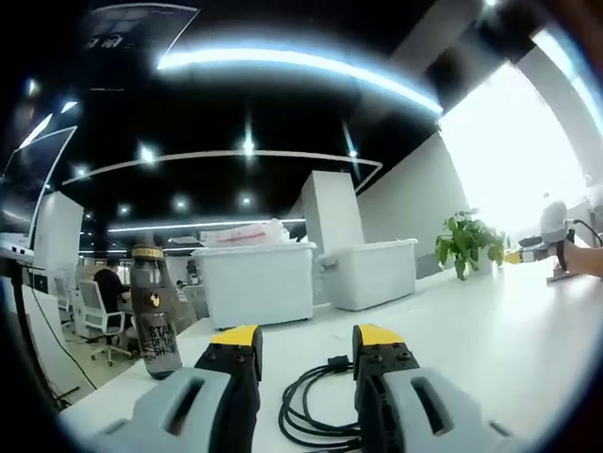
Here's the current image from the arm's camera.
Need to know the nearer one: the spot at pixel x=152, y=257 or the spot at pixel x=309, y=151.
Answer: The spot at pixel x=152, y=257
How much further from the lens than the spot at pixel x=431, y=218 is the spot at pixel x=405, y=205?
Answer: 0.52 meters
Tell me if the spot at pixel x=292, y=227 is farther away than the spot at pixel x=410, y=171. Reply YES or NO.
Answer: YES
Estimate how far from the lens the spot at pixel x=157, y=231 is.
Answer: 4.19 meters
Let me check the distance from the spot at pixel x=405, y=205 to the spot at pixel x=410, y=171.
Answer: 0.58 meters
